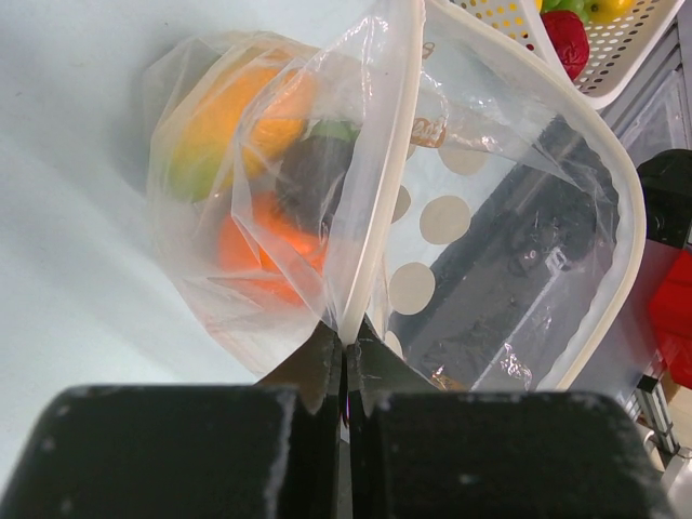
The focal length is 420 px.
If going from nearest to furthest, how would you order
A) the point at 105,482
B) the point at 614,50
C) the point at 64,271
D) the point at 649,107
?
1. the point at 105,482
2. the point at 64,271
3. the point at 614,50
4. the point at 649,107

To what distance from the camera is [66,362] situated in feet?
0.86

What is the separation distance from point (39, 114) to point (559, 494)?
0.29 m

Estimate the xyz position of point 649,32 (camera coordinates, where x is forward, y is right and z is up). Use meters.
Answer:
(0.395, 0.282, 0.217)

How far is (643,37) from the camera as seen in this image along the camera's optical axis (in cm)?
39.4

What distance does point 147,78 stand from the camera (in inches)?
9.81

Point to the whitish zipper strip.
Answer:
(378,205)

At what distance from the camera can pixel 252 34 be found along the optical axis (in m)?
0.28

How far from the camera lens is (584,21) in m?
0.40

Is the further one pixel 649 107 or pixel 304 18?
pixel 649 107

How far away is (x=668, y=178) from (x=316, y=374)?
0.43m

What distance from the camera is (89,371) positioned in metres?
0.27

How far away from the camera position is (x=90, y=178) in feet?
0.81

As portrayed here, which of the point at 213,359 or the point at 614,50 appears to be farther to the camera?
the point at 614,50

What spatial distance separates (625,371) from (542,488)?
2.749 feet

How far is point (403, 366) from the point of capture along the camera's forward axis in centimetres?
9.2

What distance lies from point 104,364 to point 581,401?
0.30 m

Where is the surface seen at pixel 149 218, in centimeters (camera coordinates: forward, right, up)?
(26.6, -12.7, 2.8)
